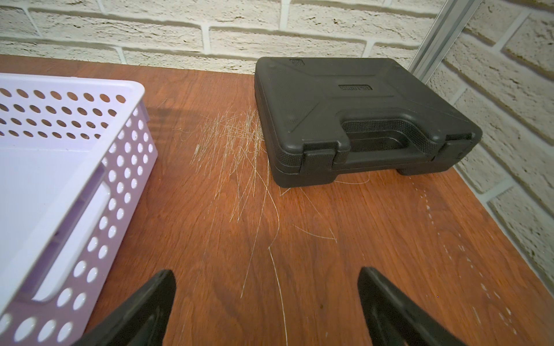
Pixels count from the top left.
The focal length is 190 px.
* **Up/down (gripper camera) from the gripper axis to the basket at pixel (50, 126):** up
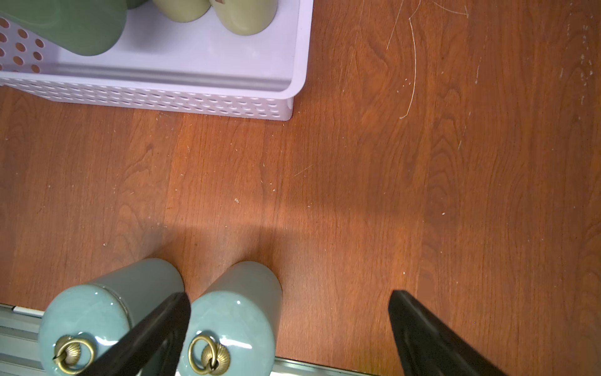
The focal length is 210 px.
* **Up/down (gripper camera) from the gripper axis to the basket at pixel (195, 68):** up
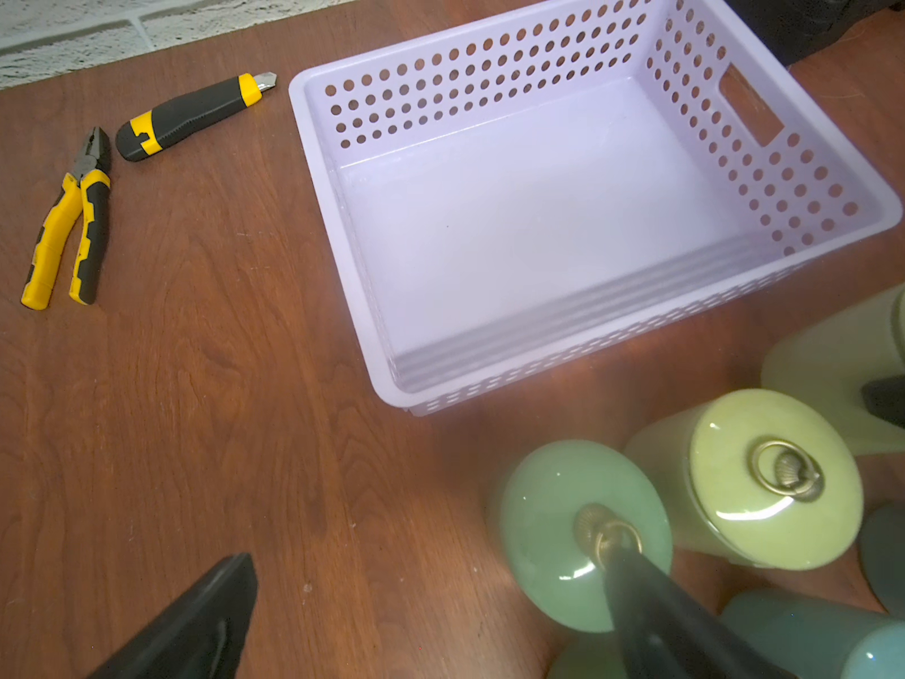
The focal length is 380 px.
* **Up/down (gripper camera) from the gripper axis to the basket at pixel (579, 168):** up
